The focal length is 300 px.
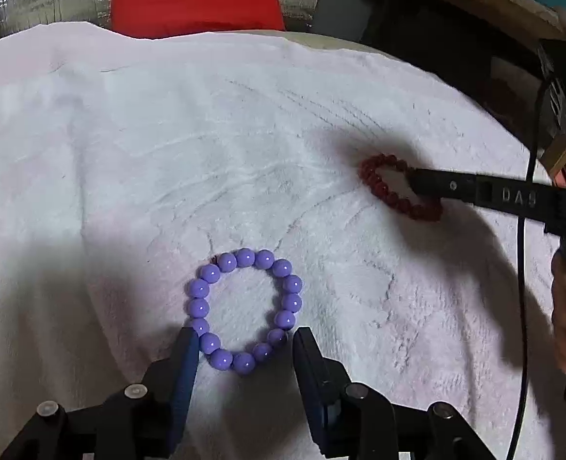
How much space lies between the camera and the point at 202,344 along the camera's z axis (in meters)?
0.116

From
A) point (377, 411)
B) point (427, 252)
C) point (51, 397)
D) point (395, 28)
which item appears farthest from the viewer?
point (395, 28)

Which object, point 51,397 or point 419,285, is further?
point 419,285

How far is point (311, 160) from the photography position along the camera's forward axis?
8.22 inches

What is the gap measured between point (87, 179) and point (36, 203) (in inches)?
1.61

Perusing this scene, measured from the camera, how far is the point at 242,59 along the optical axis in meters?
0.327

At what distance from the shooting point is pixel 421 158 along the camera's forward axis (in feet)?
0.814

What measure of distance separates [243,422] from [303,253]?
0.089 meters

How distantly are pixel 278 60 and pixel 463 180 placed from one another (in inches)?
10.94

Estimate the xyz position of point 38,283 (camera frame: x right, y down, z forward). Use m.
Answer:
(-0.130, 0.025, 0.119)

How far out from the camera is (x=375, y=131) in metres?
0.257

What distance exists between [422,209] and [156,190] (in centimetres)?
17.7

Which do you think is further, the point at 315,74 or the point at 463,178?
the point at 315,74

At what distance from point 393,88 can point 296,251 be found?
31.6 cm

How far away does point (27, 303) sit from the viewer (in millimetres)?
111

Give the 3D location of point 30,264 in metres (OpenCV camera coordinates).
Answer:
(-0.141, 0.016, 0.124)

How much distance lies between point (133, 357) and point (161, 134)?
0.164 metres

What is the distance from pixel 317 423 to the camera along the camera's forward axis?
0.068 metres

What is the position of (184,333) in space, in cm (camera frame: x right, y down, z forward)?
(-3.9, 4.1, 11.0)

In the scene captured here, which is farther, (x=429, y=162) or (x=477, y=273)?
(x=429, y=162)

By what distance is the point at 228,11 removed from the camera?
530 mm

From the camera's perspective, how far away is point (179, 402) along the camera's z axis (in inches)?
2.86

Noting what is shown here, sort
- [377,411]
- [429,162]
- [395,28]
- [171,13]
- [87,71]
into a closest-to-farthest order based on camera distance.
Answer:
[377,411], [429,162], [87,71], [171,13], [395,28]
